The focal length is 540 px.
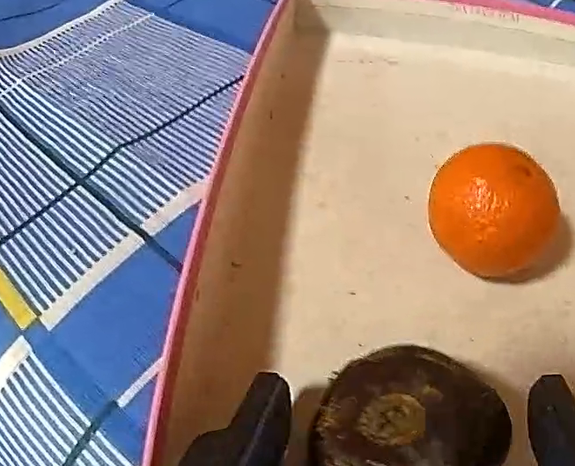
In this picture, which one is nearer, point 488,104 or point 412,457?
point 412,457

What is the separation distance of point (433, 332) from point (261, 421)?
0.067 m

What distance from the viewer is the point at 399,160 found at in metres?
0.193

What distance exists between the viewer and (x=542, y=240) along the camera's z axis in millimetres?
140

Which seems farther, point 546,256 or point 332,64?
point 332,64

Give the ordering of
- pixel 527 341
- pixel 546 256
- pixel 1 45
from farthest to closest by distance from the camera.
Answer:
pixel 1 45
pixel 546 256
pixel 527 341

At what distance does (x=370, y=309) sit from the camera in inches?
6.01

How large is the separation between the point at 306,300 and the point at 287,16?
0.136 m

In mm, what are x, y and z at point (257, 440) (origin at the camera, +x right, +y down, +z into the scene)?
(-7, 38, 95)

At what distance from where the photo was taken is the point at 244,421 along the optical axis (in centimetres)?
10.0

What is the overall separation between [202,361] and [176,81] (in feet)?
0.488

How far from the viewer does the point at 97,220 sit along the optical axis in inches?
7.03

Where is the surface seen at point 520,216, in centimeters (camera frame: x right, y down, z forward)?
(6.3, -0.5, 13.6)

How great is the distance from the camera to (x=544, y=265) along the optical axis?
16.0 centimetres

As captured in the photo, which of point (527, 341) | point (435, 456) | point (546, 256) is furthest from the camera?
point (546, 256)

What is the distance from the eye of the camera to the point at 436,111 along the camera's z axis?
0.214m

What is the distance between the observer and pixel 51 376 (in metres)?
0.142

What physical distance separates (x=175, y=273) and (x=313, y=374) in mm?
53

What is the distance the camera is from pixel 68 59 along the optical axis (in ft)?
0.839

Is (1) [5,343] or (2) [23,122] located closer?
(1) [5,343]

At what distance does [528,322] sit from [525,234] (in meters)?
0.029

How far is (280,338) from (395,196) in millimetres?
66

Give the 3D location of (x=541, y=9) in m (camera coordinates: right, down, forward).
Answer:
(0.119, -0.112, 0.227)
